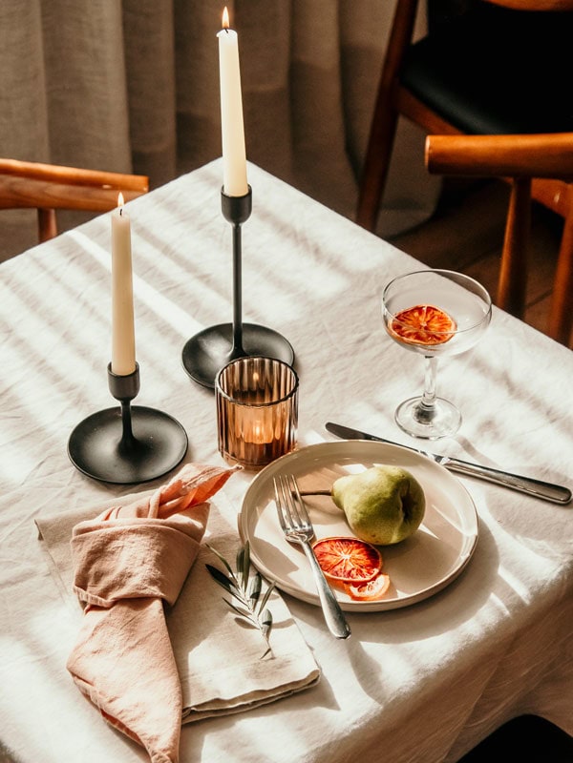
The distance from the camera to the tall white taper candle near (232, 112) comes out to 1.52 m.
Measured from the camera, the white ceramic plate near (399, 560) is 1.44 m away.
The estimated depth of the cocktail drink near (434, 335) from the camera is 1.55 m.
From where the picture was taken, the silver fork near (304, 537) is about 1.44 m away.
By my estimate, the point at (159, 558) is 1.39 m from the camera.
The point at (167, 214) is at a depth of 1.87 m.
